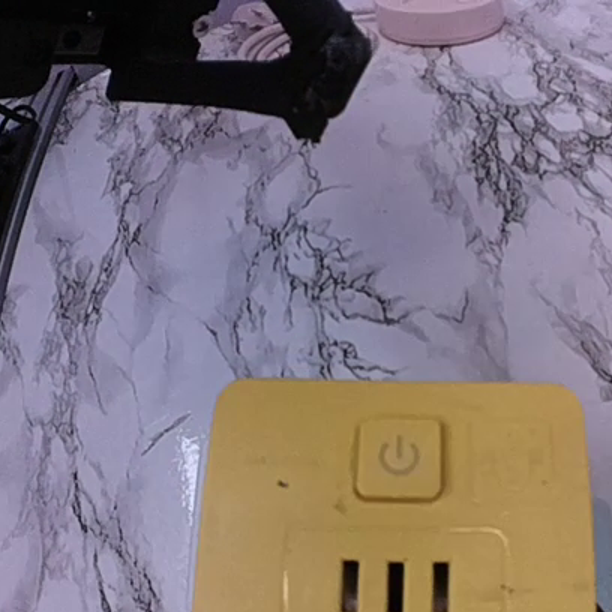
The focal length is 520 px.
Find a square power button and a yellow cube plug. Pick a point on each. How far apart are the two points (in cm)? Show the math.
Square power button: pixel (398, 458), depth: about 7.3 cm
Yellow cube plug: pixel (395, 555), depth: about 6.8 cm
Difference across the image: about 1.3 cm
Depth difference = 7.3 - 6.8 = 0.5 cm
Distance = sqrt(difference across the image^2 + depth difference^2) = sqrt(1.3^2 + 0.5^2) = 1.4 cm
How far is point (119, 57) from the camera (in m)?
0.107
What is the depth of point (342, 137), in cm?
28.6
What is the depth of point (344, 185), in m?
0.264
